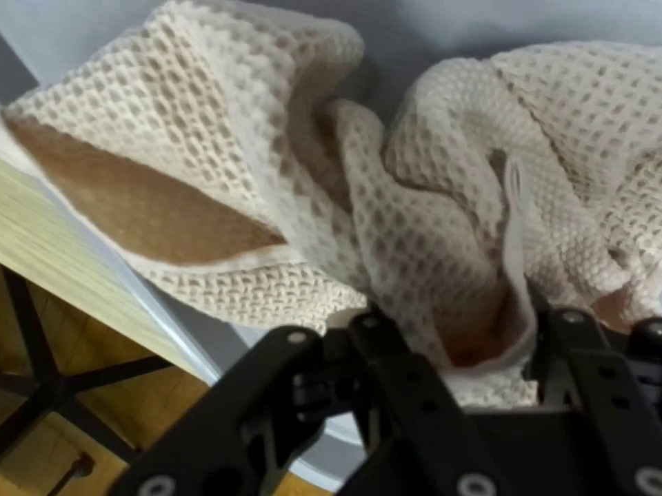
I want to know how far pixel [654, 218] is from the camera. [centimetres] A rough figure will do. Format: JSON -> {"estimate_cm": 15}
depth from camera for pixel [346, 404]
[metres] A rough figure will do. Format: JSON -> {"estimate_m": 0.12}
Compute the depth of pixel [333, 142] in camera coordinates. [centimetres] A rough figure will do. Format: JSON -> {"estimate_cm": 14}
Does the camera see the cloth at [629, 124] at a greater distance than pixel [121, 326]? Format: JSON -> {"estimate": false}
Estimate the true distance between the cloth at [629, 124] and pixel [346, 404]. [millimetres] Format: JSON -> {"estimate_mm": 101}
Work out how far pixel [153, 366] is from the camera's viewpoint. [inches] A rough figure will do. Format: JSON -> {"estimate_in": 51}
